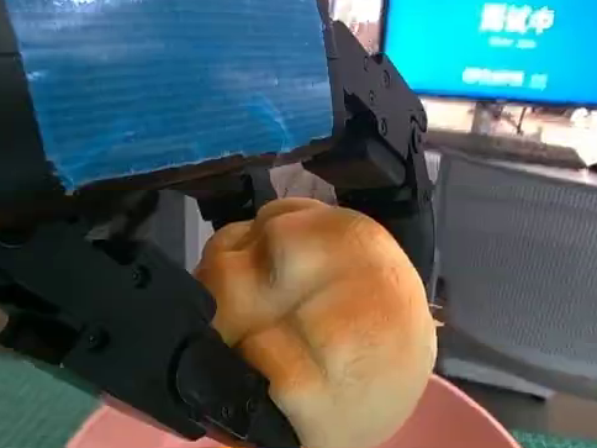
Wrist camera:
**Is the surface at (83,402) further back in the scene than the surface at (264,354)? Reply YES or NO.**
YES.

**How long would a straight line from the surface at (83,402) to the surface at (511,136) be?**
Close to 102.0 cm.

**distance the surface at (542,54) and the surface at (463,285)**
Somewhere around 49.9 cm.

**Next: the surface at (542,54) or the surface at (554,446), which is closer to the camera?**
It looks like the surface at (554,446) is nearer.

**i need the depth for the surface at (529,152)**
Somewhere near 97.0 cm.

**Tell which is farther away: the surface at (511,136) or the surface at (463,285).**
Farther: the surface at (511,136)

